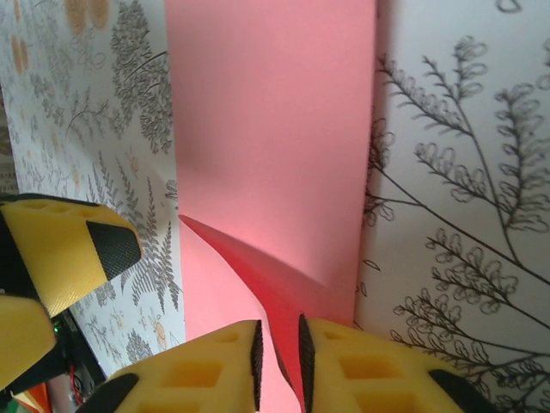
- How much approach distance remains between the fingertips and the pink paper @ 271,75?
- 3.8 cm along the approach axis.
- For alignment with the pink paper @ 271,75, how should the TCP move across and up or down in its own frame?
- Move the gripper 0.3 cm to the left and 6.5 cm up.
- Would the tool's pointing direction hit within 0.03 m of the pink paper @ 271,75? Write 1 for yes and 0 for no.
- 0
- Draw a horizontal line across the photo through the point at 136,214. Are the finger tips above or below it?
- The finger tips appear below the point at 136,214 in the photo.
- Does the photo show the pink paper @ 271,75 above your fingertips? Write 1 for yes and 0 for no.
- 1.
